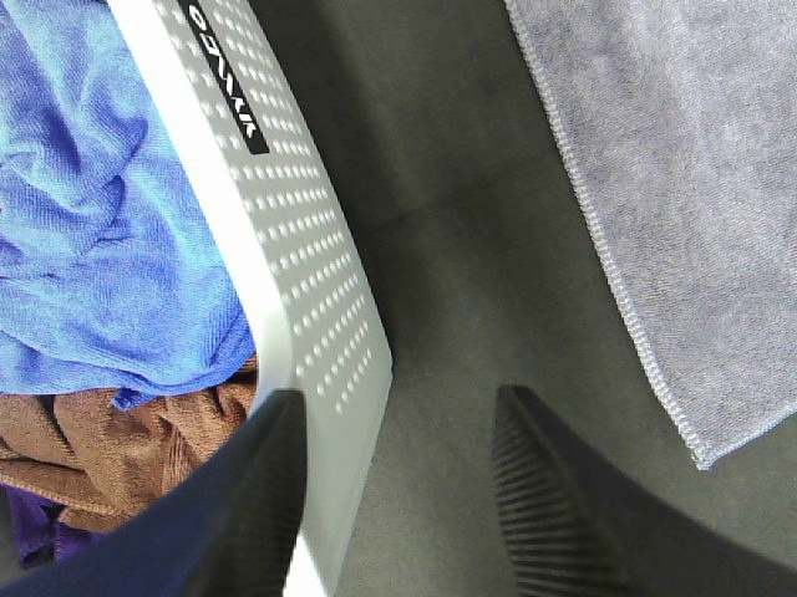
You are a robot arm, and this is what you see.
(1) How far away along the pointing direction is the towel @ (103, 460) from the gripper fingertips?
[A] 125 mm
[B] 69 mm
Solution: A
(2) Should the TCP slide left or right to align with the towel @ (103, 460)?
[A] left
[B] right
Solution: A
(3) Give the lateral move that would center the gripper on the bright blue cloth @ (120, 299).
[A] 119 mm right
[B] 119 mm left
Solution: B
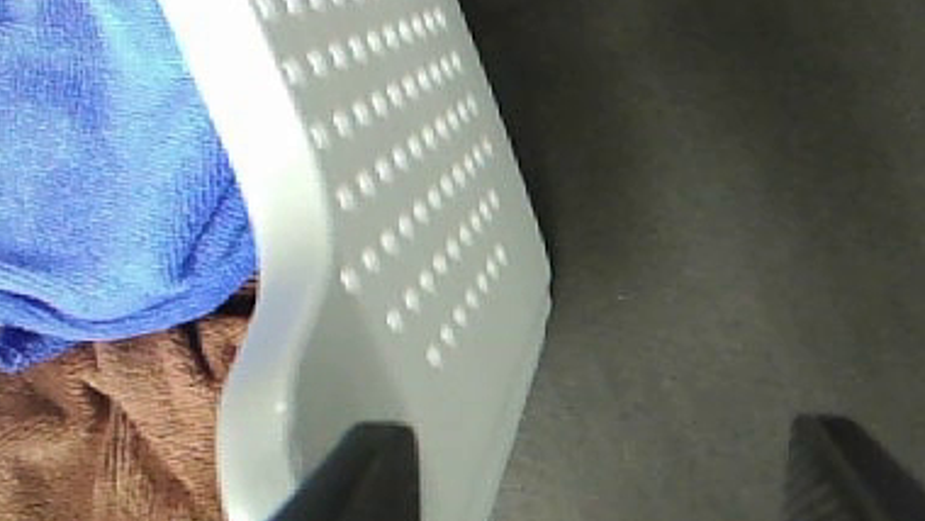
(4) How far away along the pointing direction is the bright blue cloth @ (27, 183) from the gripper fingertips?
[A] 147 mm
[B] 81 mm
Solution: A
(5) Should the TCP slide left or right to align with the bright blue cloth @ (27, 183)?
[A] right
[B] left
Solution: B
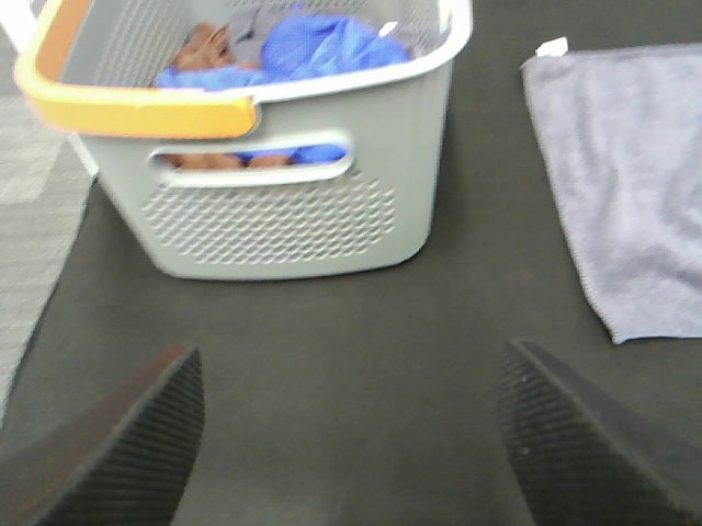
(6) How far away along the pointing direction is the grey perforated basket @ (352, 214) from the gripper fingertips?
[A] 34 mm
[B] 128 mm
[C] 66 mm
[D] 250 mm
Solution: D
(7) Should the TCP slide left or right to align with the bright blue cloth @ (308, 46)?
[A] left
[B] right
Solution: A
